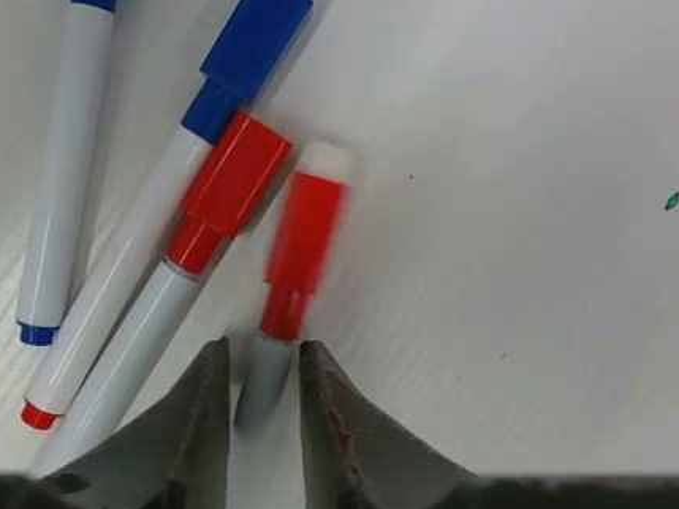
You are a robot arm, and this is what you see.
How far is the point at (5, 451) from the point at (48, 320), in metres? 0.034
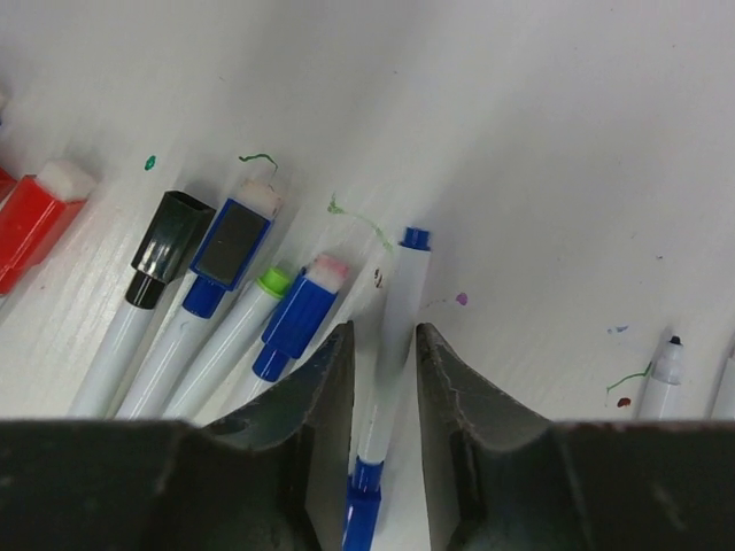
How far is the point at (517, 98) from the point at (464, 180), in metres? 0.028
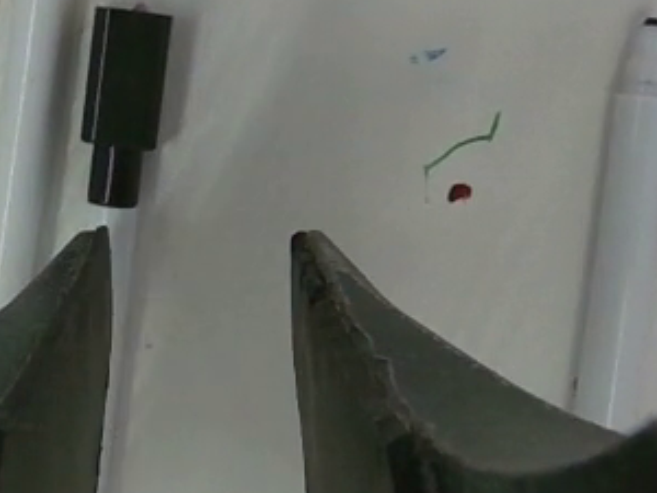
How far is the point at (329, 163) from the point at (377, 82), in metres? 0.017
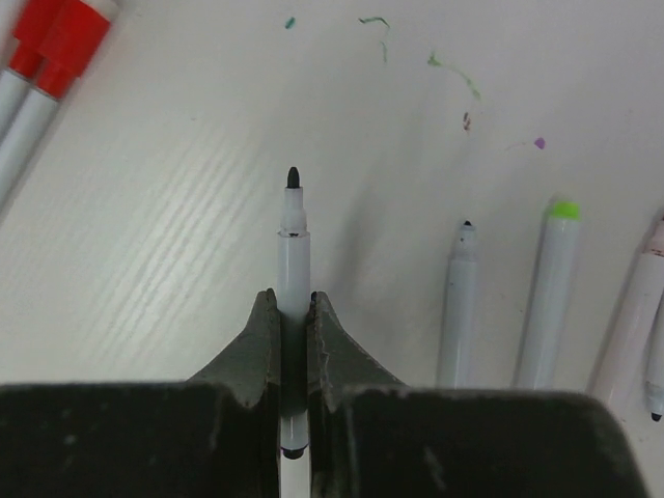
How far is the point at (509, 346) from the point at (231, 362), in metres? 0.111
